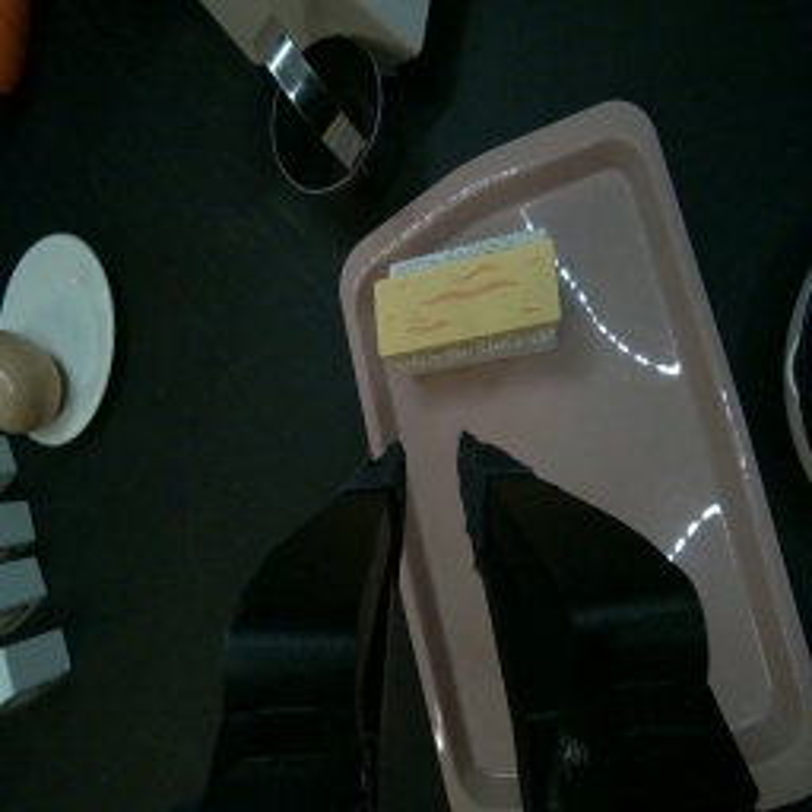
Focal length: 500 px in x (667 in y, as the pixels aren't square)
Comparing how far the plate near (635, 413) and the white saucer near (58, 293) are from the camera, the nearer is the plate.
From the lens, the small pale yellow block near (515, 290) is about 19.0 cm away.
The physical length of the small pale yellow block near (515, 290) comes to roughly 7.0 cm.
